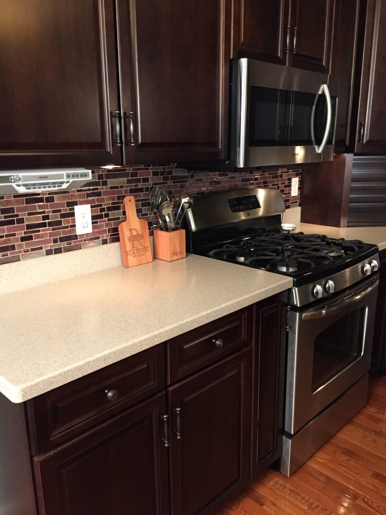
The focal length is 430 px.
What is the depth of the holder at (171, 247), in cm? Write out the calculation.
Opposite edges: (153, 245), (185, 245)
Actual size ≈ 14.6 cm
Apparent size = 185 − 153 = 32 px
Depth = focal length × actual size ÷ apparent size = 430 × 14.6 ÷ 32 = 196.2 cm
